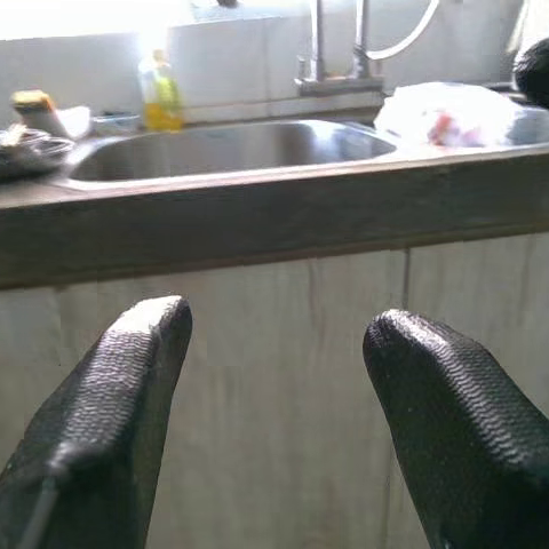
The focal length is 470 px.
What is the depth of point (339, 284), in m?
0.550
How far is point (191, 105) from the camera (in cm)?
98.2
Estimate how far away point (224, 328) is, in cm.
56.3
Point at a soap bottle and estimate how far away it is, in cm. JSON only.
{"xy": [164, 108], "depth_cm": 90.7}
